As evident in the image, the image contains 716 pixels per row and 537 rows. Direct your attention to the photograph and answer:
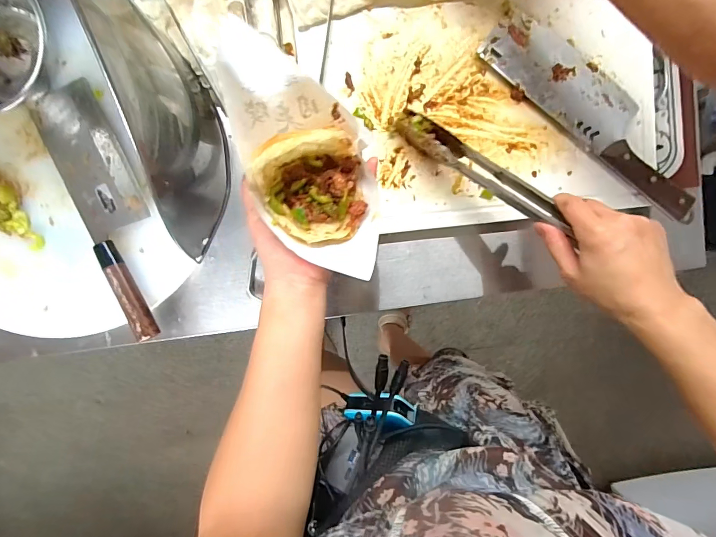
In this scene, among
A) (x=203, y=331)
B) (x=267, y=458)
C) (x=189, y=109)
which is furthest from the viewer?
(x=203, y=331)

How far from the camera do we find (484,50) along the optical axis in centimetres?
41.8

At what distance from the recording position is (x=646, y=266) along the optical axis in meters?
0.308

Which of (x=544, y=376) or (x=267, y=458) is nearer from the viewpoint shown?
(x=267, y=458)

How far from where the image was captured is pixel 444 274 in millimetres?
465

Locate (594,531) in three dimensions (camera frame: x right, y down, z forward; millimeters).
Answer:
(123, 136, 197)

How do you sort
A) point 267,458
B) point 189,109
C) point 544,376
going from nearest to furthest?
point 267,458 → point 189,109 → point 544,376

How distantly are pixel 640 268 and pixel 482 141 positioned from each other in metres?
0.211

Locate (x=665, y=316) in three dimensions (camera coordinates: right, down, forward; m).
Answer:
(0.243, 0.038, 0.298)

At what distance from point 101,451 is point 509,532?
1.635m

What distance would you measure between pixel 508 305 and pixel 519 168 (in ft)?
3.084

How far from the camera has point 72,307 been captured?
0.486 meters

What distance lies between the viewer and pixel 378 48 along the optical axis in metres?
0.424

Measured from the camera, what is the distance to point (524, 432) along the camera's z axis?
1.589 ft

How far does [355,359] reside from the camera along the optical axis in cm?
126.0

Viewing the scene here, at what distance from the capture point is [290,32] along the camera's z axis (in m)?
0.430

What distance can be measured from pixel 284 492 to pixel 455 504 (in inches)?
5.43

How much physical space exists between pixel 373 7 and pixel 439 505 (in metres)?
0.477

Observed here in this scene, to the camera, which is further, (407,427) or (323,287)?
(407,427)

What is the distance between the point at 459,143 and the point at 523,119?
9.6 centimetres

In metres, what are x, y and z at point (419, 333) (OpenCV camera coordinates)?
(0.220, 0.230, 1.340)

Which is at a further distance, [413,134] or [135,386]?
[135,386]

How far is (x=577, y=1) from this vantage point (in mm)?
418
